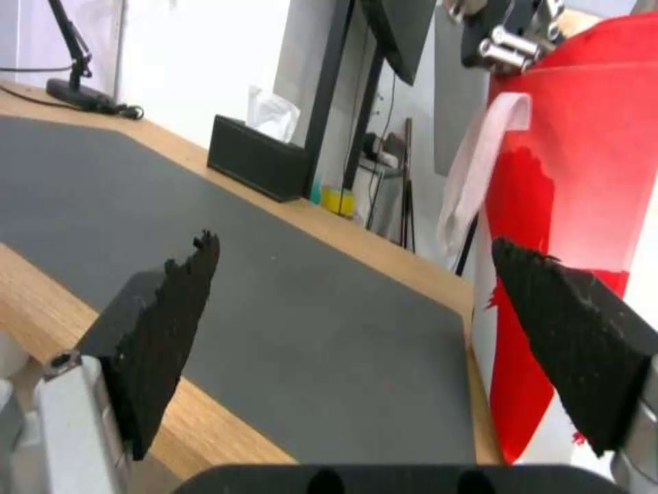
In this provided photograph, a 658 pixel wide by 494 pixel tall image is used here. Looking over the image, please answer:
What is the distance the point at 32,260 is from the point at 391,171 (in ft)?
7.625

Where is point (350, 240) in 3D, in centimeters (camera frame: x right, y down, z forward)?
(4.0, -0.9, 68.2)

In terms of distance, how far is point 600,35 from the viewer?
0.790ft

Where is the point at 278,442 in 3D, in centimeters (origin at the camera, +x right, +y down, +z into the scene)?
(-3.8, 10.6, 23.9)

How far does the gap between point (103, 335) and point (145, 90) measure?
1152 millimetres

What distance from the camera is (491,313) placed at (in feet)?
1.063

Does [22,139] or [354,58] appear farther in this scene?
[354,58]

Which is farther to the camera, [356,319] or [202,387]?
[356,319]

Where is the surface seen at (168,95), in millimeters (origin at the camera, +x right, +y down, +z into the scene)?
(-492, -343, 1006)

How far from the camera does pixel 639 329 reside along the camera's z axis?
82mm

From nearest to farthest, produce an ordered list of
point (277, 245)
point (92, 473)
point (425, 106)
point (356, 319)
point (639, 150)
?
point (92, 473), point (639, 150), point (356, 319), point (277, 245), point (425, 106)

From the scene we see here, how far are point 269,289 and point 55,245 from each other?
210 millimetres

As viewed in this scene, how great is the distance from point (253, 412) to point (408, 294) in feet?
1.139

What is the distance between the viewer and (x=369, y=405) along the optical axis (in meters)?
0.301

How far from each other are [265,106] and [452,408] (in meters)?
0.647

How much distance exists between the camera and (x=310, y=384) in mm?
295

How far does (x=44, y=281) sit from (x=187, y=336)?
260 mm

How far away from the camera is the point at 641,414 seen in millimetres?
77

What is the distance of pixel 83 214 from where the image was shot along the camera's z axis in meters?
0.380

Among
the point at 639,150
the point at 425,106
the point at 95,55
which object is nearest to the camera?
the point at 639,150

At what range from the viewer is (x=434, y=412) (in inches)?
12.80

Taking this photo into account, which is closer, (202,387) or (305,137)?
(202,387)

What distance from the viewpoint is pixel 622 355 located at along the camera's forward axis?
0.080m
